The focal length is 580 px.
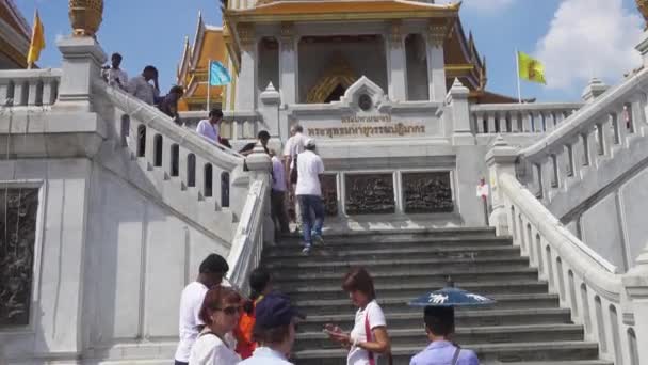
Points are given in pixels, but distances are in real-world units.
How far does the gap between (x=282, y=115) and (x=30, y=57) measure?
25.7ft

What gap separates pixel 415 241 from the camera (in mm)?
10227

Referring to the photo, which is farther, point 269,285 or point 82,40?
point 82,40

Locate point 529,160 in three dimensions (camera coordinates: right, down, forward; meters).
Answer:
(3.88, -0.41, 10.89)

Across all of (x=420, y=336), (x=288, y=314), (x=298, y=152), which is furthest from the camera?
(x=298, y=152)

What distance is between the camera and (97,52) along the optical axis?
10.6m

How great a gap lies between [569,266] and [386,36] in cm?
1565

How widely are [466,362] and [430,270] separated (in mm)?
5824

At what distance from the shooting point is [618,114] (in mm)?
11195

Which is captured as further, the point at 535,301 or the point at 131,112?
the point at 131,112

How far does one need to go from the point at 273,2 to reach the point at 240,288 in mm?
17716

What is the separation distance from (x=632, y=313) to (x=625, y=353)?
616mm

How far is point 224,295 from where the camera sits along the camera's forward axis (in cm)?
345

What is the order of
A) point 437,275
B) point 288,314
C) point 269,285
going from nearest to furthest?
point 288,314 < point 269,285 < point 437,275

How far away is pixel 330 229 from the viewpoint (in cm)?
1191

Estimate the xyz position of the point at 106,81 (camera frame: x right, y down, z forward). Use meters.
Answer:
(-4.21, -1.95, 11.13)

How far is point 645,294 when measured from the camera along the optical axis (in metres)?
5.58

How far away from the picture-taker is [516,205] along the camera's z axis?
9836 millimetres

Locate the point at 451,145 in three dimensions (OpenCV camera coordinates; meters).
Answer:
(2.81, -0.81, 12.71)

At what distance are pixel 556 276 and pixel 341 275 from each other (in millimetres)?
3143

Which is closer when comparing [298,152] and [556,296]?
[556,296]

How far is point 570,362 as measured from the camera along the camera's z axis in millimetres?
6859

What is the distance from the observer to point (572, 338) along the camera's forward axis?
7395 mm
